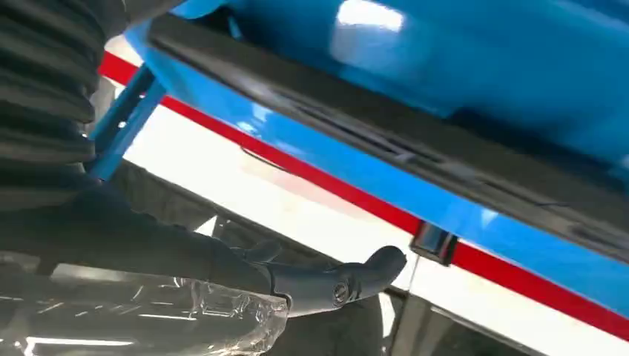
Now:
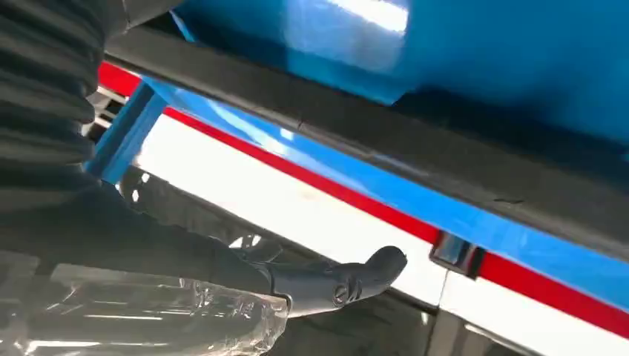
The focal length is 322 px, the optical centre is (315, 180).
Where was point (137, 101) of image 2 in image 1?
[134, 90]
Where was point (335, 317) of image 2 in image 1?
hidden
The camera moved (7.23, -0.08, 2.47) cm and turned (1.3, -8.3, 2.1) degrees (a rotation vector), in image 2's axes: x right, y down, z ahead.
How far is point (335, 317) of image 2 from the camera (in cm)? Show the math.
Same point in image 1: hidden, so can't triangulate
Estimated depth ≈ 74.3 cm
